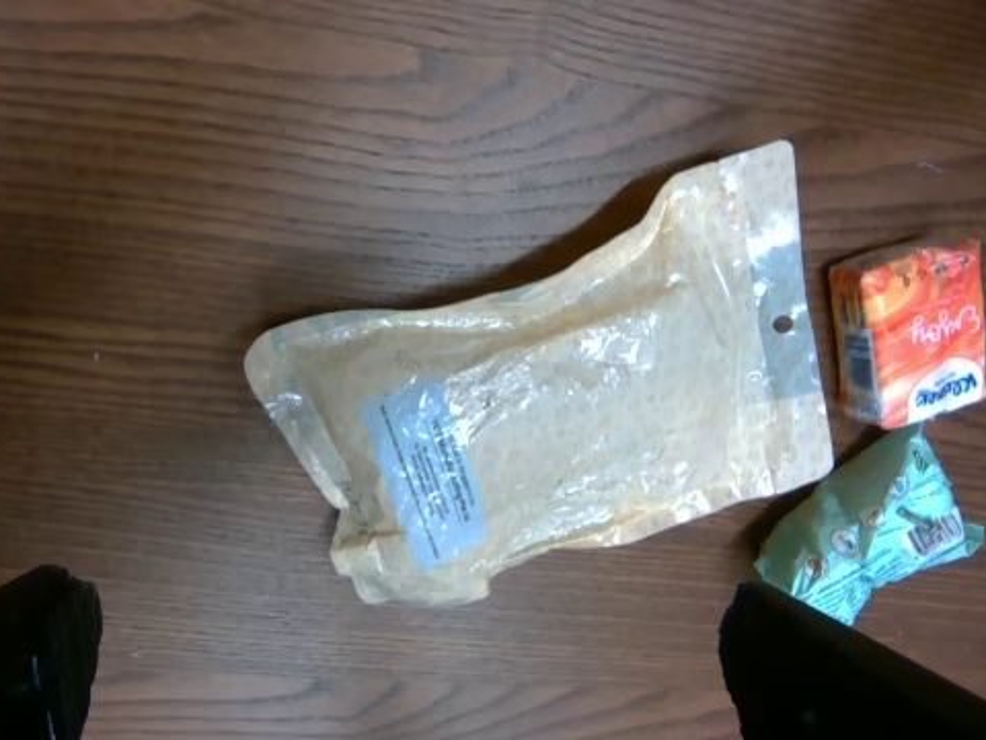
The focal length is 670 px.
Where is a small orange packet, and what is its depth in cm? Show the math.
Position in the image: (904, 288)
Opposite edges: (904, 248), (917, 420)
Size in pixels = sqrt((917 - 904)^2 + (420 - 248)^2) = 172 px
Physical size ≈ 7.6 cm
Depth = focal length * physical size / size in pixels = 670 * 7.6 / 172 = 29.6 cm
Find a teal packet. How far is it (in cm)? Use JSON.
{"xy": [874, 531], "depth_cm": 29.5}
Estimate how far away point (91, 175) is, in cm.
25.6
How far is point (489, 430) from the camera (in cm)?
25.8
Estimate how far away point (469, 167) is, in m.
0.27
